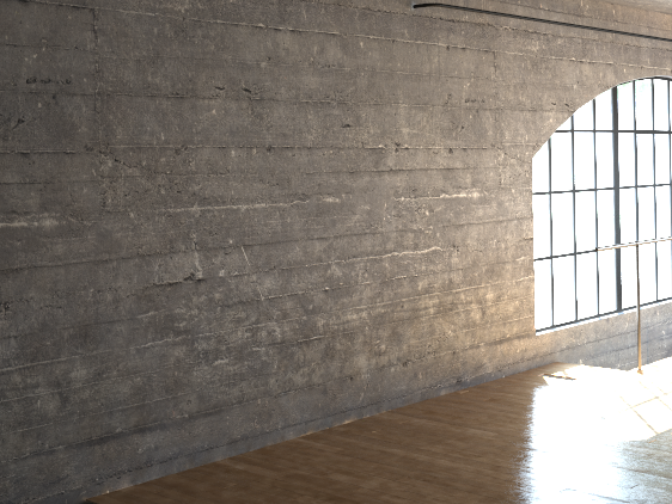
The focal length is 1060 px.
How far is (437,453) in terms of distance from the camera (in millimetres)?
5121

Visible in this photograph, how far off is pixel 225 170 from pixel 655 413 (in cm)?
269

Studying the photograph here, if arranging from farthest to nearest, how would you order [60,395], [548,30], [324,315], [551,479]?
[548,30], [324,315], [551,479], [60,395]

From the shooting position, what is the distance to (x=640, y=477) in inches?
185

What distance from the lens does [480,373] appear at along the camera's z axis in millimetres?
6607

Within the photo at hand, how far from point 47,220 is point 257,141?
1225mm

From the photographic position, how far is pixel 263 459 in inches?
200

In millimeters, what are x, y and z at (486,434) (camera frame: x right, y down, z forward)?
(756, 912, 5447)

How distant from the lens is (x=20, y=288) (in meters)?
4.24

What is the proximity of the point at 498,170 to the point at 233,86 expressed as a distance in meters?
2.27

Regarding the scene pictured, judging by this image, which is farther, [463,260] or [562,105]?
[562,105]

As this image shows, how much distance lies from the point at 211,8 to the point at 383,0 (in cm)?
127

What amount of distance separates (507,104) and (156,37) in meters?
2.82

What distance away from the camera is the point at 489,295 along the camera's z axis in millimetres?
6653

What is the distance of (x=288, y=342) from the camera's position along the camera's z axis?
211 inches

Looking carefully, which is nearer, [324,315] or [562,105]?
[324,315]

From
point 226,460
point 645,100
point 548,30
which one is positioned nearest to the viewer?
point 226,460

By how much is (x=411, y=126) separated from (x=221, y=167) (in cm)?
146

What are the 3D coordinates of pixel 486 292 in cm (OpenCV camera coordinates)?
(93, 24, 663)

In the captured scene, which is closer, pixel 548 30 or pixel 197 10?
pixel 197 10

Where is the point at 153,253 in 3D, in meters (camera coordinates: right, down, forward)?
(-0.81, 0.01, 4.71)

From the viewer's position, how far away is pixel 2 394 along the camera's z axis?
13.8ft

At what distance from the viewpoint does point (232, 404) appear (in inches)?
201
